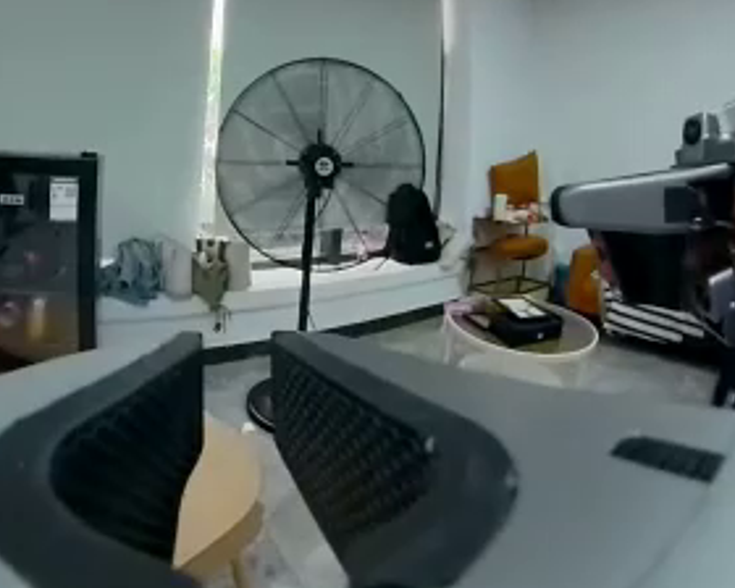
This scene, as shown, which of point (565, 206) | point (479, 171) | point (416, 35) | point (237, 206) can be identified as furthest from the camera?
point (479, 171)

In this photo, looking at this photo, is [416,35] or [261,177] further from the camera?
[416,35]

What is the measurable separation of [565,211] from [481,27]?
3039 millimetres

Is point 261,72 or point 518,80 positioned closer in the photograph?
point 261,72

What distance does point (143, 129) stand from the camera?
5.130 feet

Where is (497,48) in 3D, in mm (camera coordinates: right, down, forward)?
(1103, -1733, 2701)

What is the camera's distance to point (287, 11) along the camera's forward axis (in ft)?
5.922

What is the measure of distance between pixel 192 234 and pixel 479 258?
199.9cm

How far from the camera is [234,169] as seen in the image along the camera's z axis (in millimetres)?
1294

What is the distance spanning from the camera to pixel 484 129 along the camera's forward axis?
110.30 inches

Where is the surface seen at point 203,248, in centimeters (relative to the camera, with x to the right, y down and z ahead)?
(-79.9, -19.6, 187.6)

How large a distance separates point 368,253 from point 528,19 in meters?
2.416

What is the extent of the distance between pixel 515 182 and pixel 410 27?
1.395 meters

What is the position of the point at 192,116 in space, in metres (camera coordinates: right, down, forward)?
(-0.846, -0.853, 1.698)

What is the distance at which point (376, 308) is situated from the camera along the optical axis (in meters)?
2.600

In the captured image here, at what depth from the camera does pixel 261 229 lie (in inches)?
56.16

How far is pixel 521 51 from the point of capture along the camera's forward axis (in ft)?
9.537

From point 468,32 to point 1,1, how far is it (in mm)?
2927

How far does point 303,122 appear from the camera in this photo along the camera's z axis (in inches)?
52.27

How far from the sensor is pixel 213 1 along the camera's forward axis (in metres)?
1.526

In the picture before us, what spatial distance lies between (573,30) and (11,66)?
395.1cm

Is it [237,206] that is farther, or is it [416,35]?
[416,35]

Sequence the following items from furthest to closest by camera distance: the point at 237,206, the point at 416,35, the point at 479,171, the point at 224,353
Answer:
the point at 479,171
the point at 416,35
the point at 224,353
the point at 237,206
